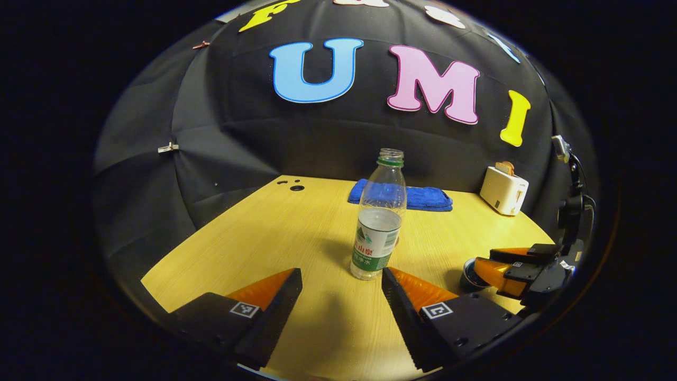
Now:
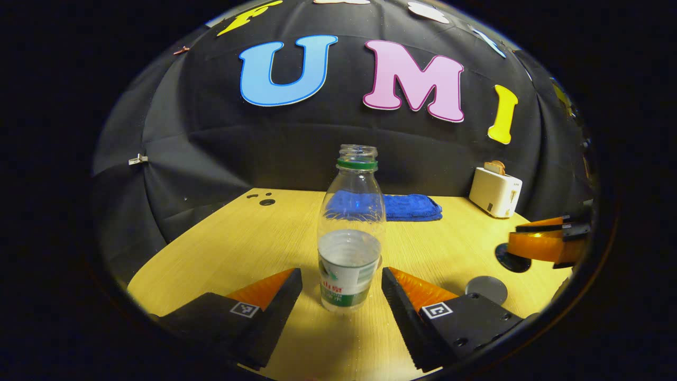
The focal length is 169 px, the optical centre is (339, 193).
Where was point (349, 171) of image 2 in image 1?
[385, 166]
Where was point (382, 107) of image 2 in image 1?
[404, 108]
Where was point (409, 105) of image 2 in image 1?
[428, 107]
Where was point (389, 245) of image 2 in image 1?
[405, 229]
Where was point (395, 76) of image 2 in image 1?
[416, 80]
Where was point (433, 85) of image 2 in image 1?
[451, 90]
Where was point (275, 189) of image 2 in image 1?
[303, 176]
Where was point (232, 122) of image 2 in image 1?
[265, 115]
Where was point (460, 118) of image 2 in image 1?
[474, 121]
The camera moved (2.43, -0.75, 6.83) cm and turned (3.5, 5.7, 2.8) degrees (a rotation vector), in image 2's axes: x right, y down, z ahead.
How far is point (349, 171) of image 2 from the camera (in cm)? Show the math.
Same point in image 1: (385, 166)
Lens distortion: small
With the camera's turn undone = (385, 166) rotated by (-3.5, -5.7, -2.8) degrees = (366, 175)
Shift in x = 366 - 349 = 17 px
Pixels from centre = 366 - 339 = 27 px
Depth = (focal length × move right - pixels from centre × move ahead) / shift = (169 × 2.43 - 27 × 6.83) / 17 = (410.67 - 184.41) / 17 = 226.26 / 17 = 13.3 cm
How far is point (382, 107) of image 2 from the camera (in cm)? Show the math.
Same point in image 1: (404, 108)
Lens distortion: too large to triangulate
Depth ≈ 43.9 cm
